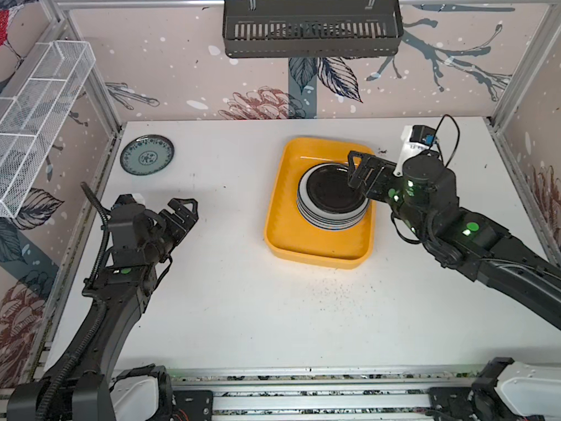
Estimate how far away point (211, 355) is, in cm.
82.8
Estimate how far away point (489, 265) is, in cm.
50.9
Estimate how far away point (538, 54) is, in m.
1.061
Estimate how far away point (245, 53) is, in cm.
92.7
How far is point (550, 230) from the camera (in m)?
1.032
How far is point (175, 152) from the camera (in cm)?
115.2
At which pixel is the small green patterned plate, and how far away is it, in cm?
(148, 154), 115.0 cm
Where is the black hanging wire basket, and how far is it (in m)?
(253, 27), 0.953 m
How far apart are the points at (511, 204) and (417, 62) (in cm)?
45.1
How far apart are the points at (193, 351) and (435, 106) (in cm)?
94.0
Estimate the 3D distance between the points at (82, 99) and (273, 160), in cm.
55.7
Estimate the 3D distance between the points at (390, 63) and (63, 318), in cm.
101.6
